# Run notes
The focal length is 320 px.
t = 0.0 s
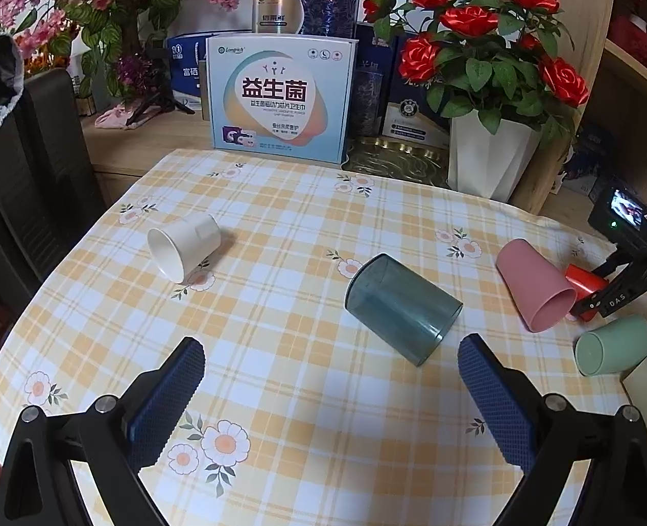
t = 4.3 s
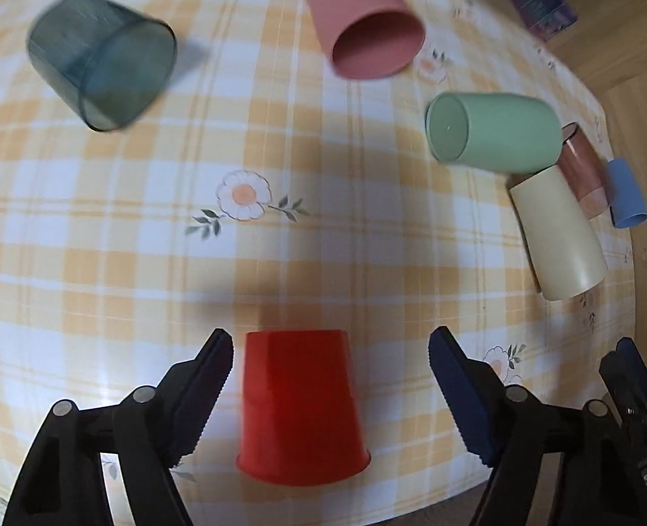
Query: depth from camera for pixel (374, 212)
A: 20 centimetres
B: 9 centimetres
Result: A
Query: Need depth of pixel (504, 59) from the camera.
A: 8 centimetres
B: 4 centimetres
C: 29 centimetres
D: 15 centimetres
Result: C
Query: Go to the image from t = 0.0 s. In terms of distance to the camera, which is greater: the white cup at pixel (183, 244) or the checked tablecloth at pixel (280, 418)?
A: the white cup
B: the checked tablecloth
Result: A
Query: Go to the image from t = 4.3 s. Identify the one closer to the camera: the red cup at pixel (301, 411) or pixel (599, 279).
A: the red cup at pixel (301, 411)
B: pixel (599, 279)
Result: A
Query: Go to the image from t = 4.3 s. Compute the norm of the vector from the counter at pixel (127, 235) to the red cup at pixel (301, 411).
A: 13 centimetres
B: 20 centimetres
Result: A
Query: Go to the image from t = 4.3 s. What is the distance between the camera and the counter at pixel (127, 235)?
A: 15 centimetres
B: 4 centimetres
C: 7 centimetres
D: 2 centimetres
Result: A
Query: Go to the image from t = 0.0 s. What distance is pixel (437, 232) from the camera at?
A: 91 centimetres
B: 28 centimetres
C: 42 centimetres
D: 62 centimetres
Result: C
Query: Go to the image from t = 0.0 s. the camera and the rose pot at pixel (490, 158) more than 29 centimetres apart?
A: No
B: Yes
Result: B
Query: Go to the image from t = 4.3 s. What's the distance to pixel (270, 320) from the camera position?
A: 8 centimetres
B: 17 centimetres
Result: B
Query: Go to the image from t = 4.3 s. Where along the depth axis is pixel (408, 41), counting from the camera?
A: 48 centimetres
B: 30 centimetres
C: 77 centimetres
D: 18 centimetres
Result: D
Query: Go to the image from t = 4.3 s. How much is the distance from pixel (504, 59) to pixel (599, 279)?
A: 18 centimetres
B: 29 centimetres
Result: B
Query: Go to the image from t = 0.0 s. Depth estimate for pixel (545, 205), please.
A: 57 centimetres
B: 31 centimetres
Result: A
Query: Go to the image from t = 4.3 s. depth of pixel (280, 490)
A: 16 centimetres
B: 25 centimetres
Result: A
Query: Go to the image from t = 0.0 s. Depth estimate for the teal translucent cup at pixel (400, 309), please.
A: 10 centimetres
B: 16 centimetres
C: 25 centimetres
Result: C
